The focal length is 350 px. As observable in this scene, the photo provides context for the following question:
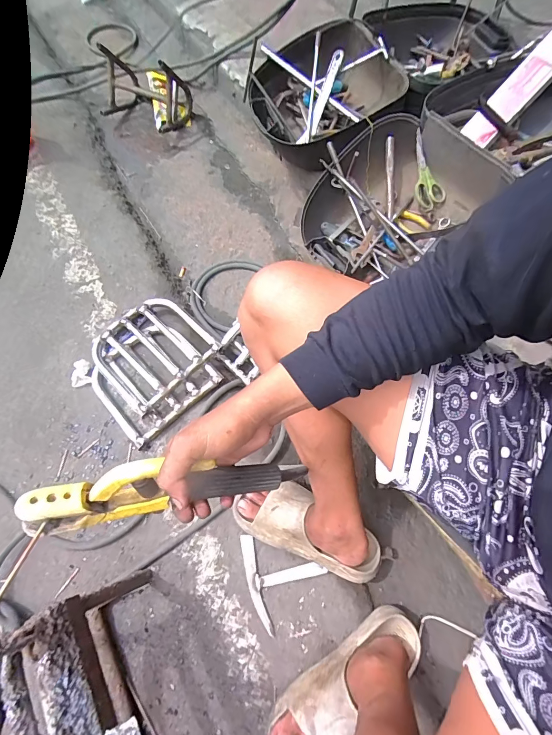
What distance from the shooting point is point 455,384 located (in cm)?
38.9

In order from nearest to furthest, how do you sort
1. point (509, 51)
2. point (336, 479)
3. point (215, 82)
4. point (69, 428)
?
point (336, 479) < point (69, 428) < point (509, 51) < point (215, 82)

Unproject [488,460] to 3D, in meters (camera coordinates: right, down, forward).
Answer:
(0.230, 0.101, 0.378)

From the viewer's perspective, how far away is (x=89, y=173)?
113.8 cm

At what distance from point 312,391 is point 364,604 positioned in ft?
1.854

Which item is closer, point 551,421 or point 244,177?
point 551,421

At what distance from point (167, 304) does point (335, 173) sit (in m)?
0.511

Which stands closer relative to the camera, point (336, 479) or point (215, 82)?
point (336, 479)

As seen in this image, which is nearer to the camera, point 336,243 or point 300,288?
point 300,288

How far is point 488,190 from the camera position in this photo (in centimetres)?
74.3

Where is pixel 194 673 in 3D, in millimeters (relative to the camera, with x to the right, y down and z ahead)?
(-144, 539, 614)

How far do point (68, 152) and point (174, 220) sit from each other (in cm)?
46.0

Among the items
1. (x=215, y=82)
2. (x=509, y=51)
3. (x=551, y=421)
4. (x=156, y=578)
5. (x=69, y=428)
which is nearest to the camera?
(x=551, y=421)

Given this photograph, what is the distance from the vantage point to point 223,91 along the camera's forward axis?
1.284m

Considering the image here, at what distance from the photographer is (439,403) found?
1.285 feet

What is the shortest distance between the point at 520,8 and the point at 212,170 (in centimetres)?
116.6

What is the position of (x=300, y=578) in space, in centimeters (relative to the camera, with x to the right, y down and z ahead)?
(4.7, 40.7, 67.2)

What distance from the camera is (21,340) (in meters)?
0.888

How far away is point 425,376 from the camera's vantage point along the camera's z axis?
39.2 cm

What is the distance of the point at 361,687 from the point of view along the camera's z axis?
528 mm

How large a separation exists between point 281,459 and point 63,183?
111.0 cm

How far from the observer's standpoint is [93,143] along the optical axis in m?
1.234

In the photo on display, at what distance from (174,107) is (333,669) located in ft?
5.399
